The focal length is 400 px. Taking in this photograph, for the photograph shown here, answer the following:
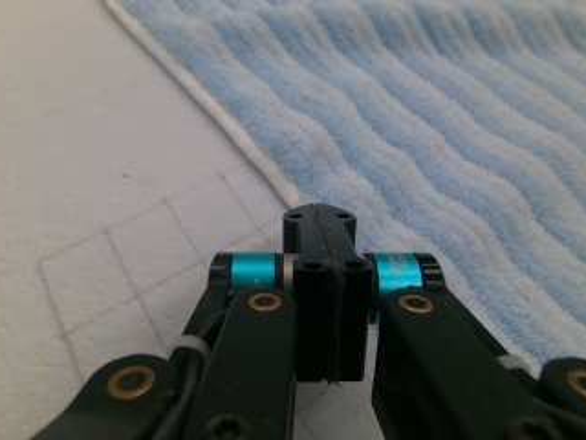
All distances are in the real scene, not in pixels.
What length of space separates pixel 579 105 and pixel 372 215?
11.1 centimetres

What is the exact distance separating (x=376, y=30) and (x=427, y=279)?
0.143m

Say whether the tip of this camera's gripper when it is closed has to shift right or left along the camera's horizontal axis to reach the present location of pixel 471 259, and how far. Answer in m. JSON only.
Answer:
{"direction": "right", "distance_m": 0.050}

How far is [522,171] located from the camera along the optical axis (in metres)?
0.145

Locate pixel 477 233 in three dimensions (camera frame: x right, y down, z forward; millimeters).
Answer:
(59, 4, 129)

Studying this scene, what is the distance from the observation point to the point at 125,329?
0.334 ft

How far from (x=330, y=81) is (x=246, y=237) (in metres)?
0.081

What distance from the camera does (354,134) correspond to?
0.484 ft

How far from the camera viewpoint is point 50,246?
0.112 meters

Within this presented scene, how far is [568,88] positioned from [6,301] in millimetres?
221

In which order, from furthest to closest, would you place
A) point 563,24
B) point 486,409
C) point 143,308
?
1. point 563,24
2. point 143,308
3. point 486,409

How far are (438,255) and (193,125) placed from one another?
0.309 feet

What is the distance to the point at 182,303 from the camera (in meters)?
0.107

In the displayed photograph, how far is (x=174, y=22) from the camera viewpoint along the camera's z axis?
17.5 centimetres

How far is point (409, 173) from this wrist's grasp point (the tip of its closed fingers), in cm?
5.0

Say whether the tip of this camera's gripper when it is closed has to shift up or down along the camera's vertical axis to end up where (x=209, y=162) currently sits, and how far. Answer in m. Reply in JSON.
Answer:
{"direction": "up", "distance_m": 0.027}

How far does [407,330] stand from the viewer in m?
0.065

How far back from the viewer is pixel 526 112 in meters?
0.163

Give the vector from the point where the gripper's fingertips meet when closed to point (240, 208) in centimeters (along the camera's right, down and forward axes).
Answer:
(-2.1, -1.1, 1.2)

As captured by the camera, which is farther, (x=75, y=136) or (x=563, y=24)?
(x=563, y=24)

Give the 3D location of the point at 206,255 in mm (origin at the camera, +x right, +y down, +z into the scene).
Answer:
(-26, 10, 116)

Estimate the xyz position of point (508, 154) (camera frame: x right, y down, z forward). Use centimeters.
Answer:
(7.9, -2.4, 14.9)

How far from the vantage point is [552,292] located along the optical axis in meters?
0.120

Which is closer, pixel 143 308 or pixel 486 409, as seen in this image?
pixel 486 409

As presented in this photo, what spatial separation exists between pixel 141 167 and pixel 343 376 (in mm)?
92

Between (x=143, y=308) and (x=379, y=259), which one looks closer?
(x=379, y=259)

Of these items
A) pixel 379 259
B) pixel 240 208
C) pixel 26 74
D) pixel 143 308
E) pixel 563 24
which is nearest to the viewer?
pixel 379 259
